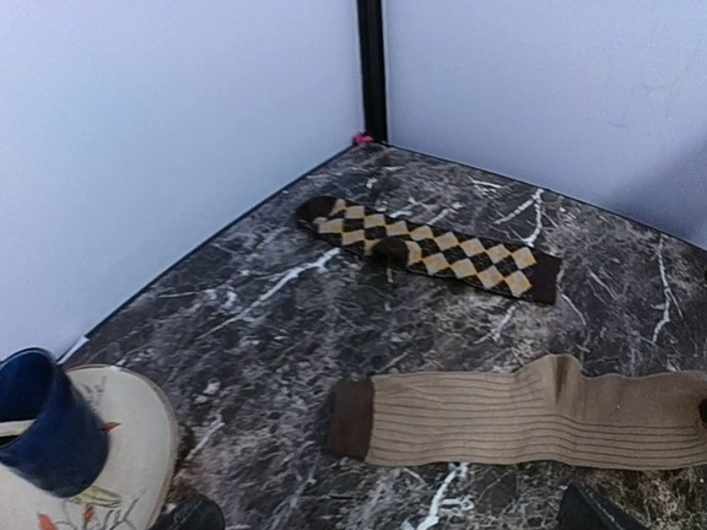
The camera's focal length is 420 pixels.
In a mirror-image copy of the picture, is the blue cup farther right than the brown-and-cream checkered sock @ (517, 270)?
yes
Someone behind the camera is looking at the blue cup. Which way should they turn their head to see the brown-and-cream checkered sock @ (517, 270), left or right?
right
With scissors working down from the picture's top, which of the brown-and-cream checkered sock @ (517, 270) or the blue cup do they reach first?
the brown-and-cream checkered sock
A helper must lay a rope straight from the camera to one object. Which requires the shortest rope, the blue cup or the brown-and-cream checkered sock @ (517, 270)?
the blue cup
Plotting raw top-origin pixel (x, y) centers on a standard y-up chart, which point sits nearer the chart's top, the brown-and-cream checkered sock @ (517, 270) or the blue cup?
the blue cup
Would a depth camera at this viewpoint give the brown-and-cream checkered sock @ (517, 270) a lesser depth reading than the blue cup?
no
